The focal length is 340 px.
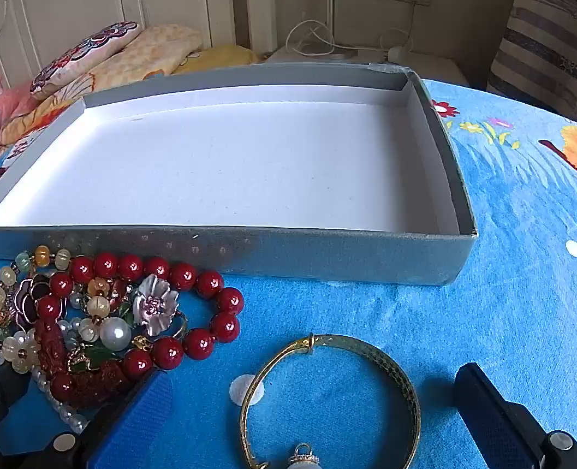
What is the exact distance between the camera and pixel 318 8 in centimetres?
81.1

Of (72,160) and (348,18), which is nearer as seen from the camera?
(72,160)

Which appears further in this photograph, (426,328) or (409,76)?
(409,76)

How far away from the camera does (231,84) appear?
248mm

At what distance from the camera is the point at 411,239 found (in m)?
0.11

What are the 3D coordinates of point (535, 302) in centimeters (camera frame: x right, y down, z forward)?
(11.1, 2.7, 12.0)

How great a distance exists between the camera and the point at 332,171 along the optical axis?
182mm

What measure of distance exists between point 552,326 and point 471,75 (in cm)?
97.5

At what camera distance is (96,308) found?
0.381 feet

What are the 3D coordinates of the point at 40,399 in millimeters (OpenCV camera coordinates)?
(-110, 66, 104)

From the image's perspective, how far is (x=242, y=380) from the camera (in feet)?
0.36

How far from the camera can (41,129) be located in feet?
1.02

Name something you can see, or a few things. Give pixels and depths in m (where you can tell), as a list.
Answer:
- shallow grey box (225, 255): 0.130 m
- metal flower (156, 307): 0.117 m
- blue cartoon bedspread (530, 299): 0.121 m
- red beads (181, 277): 0.131 m
- gold bangle (331, 422)

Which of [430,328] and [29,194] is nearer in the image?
[430,328]

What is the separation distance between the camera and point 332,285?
0.14 meters

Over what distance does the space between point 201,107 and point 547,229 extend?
25.9 cm

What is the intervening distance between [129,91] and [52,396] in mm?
253
